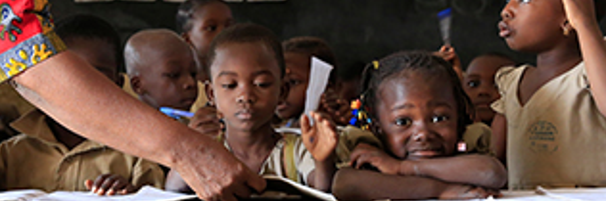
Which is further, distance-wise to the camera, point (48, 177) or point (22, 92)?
point (48, 177)

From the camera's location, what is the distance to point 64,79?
1.41 metres

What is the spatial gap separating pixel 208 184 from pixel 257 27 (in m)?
1.04

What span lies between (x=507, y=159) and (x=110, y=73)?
1.22 metres

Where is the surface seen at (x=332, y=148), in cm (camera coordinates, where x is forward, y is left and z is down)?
(164, -5, 8)

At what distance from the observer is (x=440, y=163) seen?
179 centimetres

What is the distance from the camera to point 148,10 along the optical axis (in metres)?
7.00

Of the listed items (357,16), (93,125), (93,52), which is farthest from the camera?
(357,16)

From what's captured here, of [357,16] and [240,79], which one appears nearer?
[240,79]

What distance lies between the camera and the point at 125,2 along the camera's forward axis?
698 centimetres

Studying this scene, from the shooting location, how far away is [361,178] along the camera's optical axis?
1.65 meters

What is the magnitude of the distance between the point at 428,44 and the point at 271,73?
4.90 meters

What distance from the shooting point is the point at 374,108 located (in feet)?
6.93

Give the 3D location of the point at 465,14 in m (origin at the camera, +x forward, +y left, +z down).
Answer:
(7.08, -1.23, -0.65)

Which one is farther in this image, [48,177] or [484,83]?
[484,83]

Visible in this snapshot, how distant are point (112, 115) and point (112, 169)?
109 centimetres

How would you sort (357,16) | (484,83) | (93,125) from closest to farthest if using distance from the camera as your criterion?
(93,125) → (484,83) → (357,16)

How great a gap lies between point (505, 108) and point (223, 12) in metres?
1.99

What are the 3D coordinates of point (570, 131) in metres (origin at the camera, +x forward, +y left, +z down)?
(2.19, -0.63, 0.07)

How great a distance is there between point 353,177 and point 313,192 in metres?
0.26

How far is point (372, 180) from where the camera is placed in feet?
5.36

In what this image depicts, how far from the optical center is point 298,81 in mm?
3029

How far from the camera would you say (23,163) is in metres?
2.47
